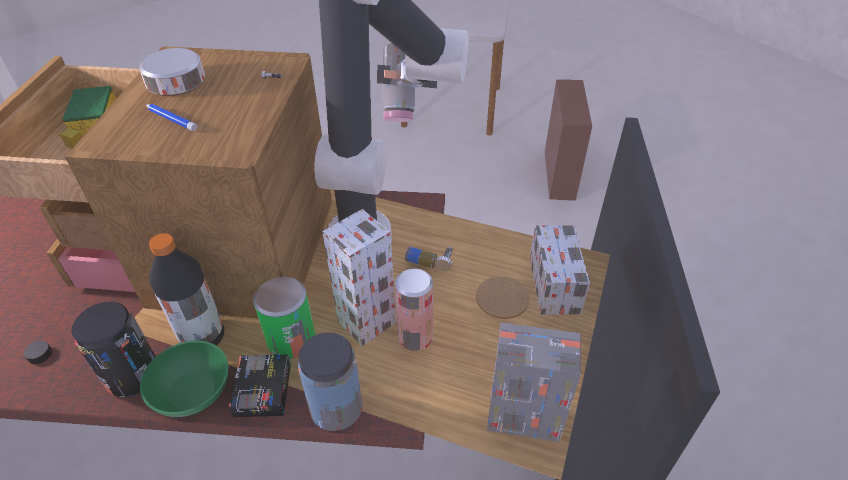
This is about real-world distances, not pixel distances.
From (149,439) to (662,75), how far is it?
2.714 meters

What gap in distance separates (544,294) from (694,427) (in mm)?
289

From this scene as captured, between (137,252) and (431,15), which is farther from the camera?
(431,15)

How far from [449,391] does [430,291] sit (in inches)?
5.99

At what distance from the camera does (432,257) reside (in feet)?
3.361

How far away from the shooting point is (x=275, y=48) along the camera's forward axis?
3.223 metres

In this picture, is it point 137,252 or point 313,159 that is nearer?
point 137,252

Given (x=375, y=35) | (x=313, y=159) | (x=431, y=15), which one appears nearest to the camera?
(x=313, y=159)

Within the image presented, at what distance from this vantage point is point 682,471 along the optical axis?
1.565 metres

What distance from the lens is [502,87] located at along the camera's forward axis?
9.591 feet

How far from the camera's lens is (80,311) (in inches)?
38.61

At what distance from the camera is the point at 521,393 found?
747 millimetres

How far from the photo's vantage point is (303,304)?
2.803 feet

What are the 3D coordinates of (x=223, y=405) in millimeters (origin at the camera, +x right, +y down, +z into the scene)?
(-284, 235, 858)

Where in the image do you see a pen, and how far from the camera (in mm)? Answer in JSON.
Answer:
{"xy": [172, 117], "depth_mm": 815}

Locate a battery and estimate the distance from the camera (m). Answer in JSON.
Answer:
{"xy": [420, 257], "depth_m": 1.029}

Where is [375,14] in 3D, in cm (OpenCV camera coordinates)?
(-6.8, -31.7, 85.0)

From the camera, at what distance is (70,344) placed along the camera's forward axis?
93.4 cm

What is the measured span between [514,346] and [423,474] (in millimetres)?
973
